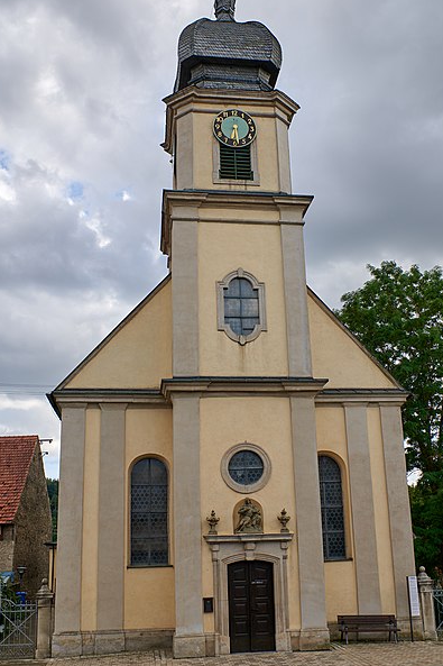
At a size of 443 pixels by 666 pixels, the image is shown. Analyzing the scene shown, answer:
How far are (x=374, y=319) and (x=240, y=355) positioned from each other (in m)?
10.3

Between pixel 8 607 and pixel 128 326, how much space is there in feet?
33.6

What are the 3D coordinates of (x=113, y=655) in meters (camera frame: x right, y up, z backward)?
(-2.99, -8.96, -21.33)

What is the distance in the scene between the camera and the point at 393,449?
80.3 ft

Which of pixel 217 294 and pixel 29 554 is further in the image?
pixel 29 554

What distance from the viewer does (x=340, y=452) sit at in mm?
24371

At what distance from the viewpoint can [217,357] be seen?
23.0m

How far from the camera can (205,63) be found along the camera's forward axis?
26692 mm

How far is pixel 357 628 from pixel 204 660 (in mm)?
4993

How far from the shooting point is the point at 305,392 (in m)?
22.9

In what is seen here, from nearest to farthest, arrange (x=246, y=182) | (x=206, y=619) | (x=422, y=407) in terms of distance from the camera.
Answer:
1. (x=206, y=619)
2. (x=246, y=182)
3. (x=422, y=407)

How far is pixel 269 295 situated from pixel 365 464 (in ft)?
20.4

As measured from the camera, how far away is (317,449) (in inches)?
954

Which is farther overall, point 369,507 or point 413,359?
point 413,359

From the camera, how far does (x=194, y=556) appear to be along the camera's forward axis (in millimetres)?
21050

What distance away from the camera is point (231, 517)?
21.8 meters

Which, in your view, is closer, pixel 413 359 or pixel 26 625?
pixel 26 625

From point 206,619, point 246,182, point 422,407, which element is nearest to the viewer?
point 206,619

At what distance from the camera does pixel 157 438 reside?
23.6 meters

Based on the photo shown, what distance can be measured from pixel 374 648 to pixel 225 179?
1508cm

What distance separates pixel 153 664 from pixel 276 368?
8900 millimetres

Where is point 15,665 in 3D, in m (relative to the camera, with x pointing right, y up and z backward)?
(-5.50, -8.85, -20.51)

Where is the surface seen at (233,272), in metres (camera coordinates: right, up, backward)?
(0.40, 1.94, -24.08)
